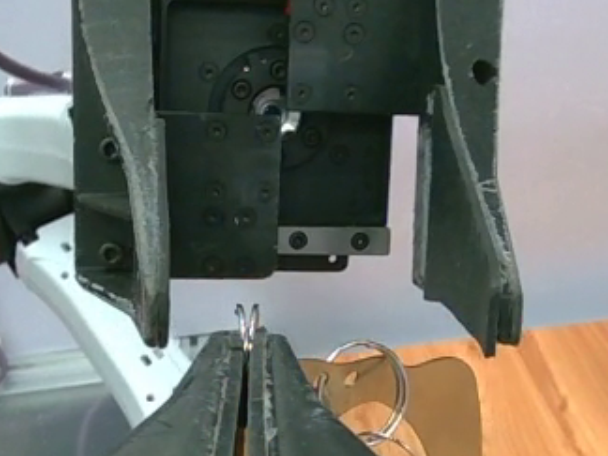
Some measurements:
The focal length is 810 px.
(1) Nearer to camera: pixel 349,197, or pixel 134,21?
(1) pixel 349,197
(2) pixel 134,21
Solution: (2)
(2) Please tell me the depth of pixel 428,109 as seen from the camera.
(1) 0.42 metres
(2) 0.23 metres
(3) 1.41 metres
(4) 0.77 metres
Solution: (2)
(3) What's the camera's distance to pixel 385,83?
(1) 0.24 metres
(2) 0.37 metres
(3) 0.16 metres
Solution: (1)
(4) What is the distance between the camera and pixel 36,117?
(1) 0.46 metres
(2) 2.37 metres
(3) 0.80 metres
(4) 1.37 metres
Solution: (1)
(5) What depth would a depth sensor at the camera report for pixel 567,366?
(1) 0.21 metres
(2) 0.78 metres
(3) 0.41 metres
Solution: (2)
